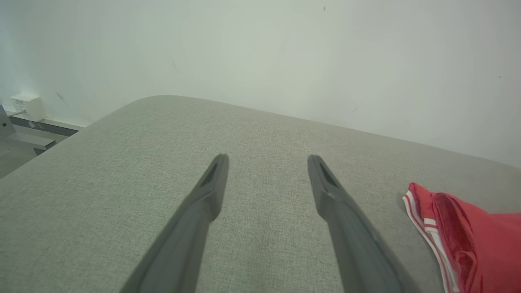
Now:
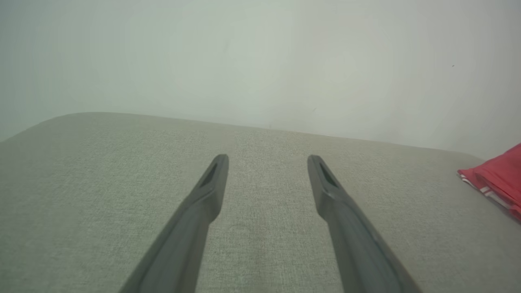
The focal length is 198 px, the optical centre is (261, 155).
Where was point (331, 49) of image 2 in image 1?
[381, 54]
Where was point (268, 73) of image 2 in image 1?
[318, 72]
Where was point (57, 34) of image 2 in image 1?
[149, 30]
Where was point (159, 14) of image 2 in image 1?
[233, 17]
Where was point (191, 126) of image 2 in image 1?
[255, 112]
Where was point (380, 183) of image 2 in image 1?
[416, 171]
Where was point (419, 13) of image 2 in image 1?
[470, 24]
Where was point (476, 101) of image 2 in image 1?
out of view
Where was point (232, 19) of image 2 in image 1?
[293, 24]
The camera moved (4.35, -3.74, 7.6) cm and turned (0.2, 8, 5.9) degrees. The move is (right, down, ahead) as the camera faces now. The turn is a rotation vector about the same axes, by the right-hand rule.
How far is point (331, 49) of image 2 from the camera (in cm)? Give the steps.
Match in image 1: (381, 54)
Lens distortion: small
With the camera's turn undone = (381, 54) rotated by (-0.2, -8, -5.9) degrees = (336, 52)
Parallax in x = 336 - 331 = 5 px, too small to triangulate
Depth ≈ 50.2 cm
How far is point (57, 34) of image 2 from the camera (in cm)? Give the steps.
Match in image 1: (149, 30)
Lens distortion: too large to triangulate
Depth ≈ 41.9 cm
